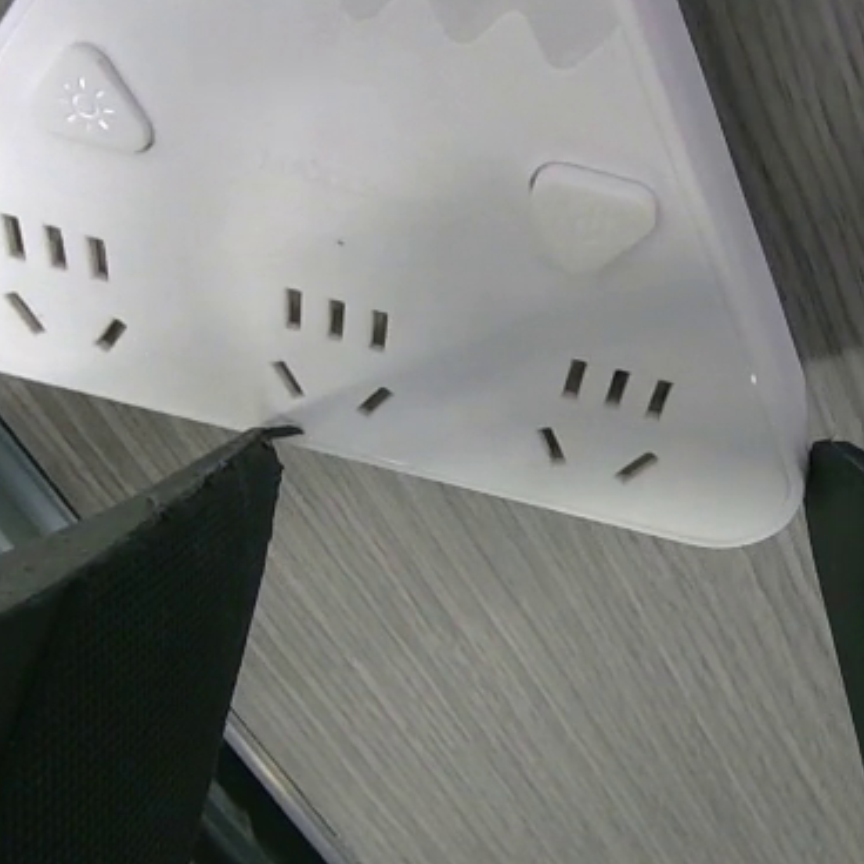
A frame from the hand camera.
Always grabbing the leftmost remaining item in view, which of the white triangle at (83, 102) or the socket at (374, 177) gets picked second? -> the socket
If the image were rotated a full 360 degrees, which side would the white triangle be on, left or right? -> left
